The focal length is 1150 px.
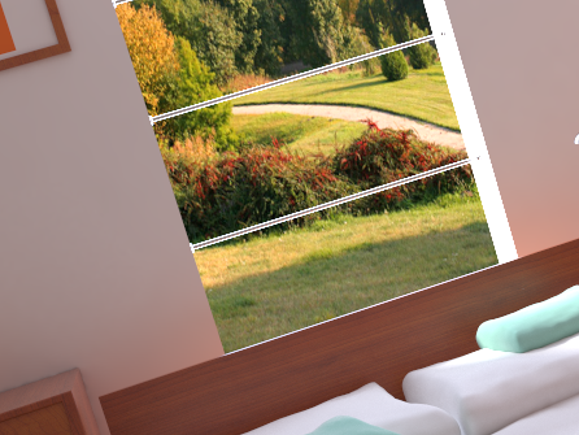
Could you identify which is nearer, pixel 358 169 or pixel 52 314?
pixel 52 314

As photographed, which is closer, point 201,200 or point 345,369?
point 345,369

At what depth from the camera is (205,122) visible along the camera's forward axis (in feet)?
17.3

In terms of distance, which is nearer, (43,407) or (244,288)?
(43,407)

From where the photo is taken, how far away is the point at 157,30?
5.24 m

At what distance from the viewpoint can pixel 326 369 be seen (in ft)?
9.80

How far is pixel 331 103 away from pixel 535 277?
8.01ft

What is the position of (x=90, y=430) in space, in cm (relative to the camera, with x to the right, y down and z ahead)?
(-50, 53, 288)

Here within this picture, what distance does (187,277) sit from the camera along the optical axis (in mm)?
3186

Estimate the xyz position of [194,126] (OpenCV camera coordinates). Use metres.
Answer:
(-0.43, -0.41, 5.26)

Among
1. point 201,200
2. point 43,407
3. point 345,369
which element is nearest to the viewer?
point 43,407

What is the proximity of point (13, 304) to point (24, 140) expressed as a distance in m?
0.44

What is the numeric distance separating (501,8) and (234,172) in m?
2.20

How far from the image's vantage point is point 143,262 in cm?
317

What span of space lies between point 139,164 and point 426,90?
2495 millimetres

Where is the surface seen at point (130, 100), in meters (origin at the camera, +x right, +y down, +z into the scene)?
(-0.43, -0.32, 3.16)

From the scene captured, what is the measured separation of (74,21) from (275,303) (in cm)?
242

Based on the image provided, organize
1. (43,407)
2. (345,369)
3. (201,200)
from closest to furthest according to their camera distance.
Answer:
(43,407)
(345,369)
(201,200)

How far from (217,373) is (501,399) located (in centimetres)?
81

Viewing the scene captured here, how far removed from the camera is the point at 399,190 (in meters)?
5.40

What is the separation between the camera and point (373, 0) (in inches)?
211

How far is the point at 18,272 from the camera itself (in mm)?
3124

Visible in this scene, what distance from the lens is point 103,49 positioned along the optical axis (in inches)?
124
